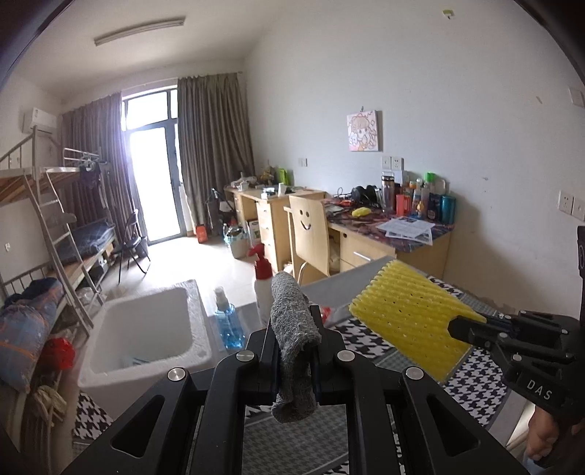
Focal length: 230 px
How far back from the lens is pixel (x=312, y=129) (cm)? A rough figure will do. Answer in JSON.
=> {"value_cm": 191}
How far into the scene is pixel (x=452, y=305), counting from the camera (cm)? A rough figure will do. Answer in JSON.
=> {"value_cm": 15}
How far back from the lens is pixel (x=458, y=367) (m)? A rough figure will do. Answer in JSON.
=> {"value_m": 0.28}
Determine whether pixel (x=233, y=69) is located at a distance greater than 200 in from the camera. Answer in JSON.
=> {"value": false}
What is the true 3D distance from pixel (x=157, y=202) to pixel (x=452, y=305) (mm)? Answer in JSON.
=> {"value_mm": 3960}
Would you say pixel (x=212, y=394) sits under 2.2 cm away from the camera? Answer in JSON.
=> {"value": false}
